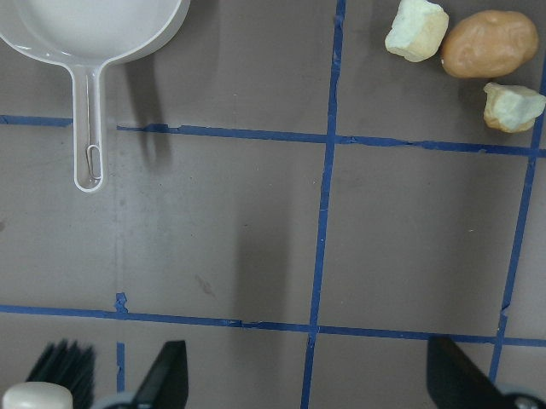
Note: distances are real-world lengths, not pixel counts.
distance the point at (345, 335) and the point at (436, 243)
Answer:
16.2 centimetres
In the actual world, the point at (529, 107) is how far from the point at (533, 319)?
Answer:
26.9 centimetres
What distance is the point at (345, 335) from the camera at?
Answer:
50.5 centimetres
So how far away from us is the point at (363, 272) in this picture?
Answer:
49.0 centimetres
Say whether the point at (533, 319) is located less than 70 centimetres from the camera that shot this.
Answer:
yes
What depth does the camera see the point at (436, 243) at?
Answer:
48.2 centimetres
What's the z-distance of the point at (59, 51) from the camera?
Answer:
43.7 centimetres
